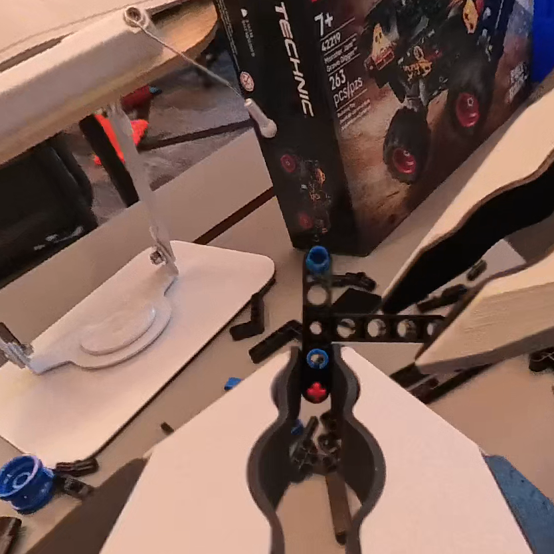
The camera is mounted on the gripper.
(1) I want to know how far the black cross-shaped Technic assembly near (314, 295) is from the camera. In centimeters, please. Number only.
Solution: 13.8
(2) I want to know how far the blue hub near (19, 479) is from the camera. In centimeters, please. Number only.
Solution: 31.2
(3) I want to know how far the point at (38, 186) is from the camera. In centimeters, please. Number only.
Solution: 139.5
